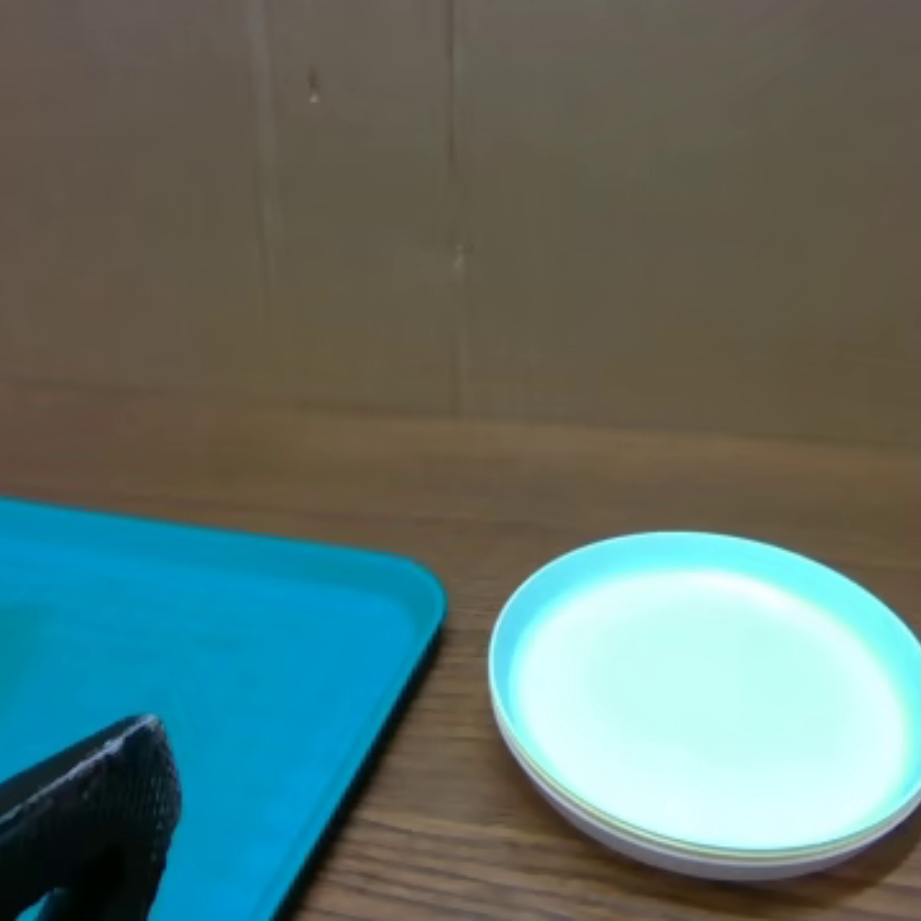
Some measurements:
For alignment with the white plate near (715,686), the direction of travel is right.
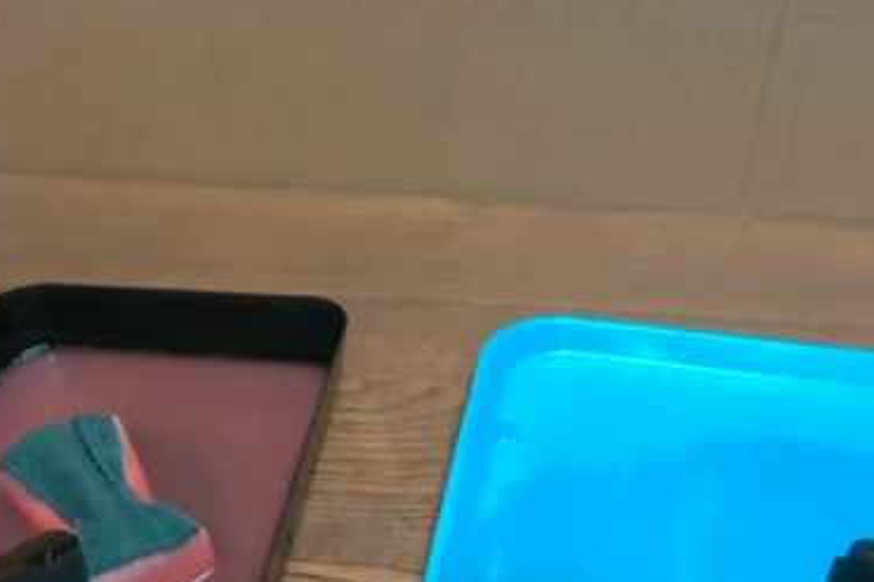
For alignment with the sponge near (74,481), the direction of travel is left.
